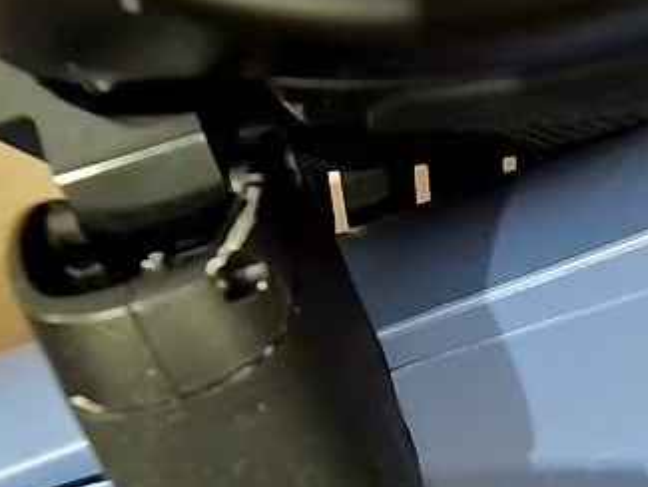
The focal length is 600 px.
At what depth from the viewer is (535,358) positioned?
3.34 inches

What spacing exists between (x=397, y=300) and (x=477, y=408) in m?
0.021

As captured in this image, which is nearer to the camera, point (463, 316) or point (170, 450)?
point (170, 450)

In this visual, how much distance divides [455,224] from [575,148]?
2.2 centimetres

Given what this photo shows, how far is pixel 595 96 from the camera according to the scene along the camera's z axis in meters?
0.060

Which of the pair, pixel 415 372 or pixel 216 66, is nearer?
pixel 216 66

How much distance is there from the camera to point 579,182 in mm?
90

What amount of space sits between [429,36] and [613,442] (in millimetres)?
74

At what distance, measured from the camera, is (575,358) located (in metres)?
0.084

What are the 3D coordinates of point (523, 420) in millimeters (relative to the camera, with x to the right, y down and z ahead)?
(31, 27, 89)

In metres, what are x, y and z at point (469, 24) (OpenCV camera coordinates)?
(0.012, -0.017, 0.050)

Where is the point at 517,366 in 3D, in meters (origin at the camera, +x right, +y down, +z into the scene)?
(0.029, 0.018, 0.085)

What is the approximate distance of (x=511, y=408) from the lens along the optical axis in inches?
3.47

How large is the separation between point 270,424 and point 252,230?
0.019 m

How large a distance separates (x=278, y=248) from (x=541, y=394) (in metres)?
0.051

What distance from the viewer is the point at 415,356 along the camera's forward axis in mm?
83

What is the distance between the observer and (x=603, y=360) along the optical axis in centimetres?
8.4

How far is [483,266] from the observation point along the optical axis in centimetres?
8.6

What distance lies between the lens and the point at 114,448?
0.205 feet

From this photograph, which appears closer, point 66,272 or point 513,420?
point 66,272

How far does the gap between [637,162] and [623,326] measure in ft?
0.082
